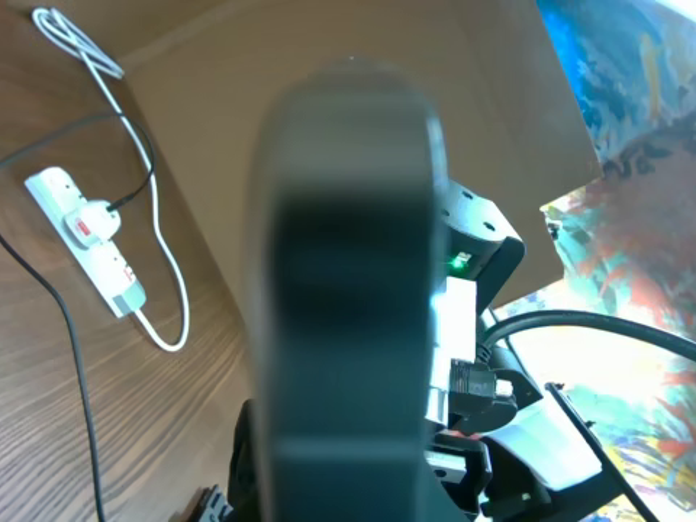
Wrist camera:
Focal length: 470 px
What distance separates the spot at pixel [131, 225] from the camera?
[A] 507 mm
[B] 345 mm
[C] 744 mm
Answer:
C
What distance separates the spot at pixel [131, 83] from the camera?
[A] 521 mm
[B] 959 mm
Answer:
B
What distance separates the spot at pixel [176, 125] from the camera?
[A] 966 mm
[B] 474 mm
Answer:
A
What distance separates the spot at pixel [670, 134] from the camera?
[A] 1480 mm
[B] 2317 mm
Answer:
B
